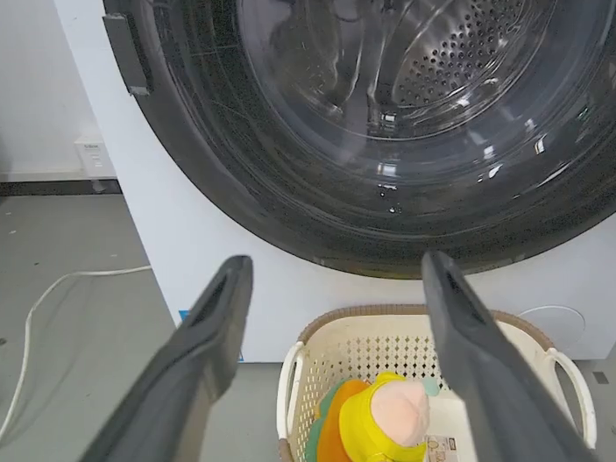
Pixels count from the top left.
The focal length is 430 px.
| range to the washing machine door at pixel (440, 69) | 40.5cm |
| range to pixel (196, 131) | 38.9cm |
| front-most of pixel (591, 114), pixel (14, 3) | pixel (591, 114) |
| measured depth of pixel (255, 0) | 37.0cm |
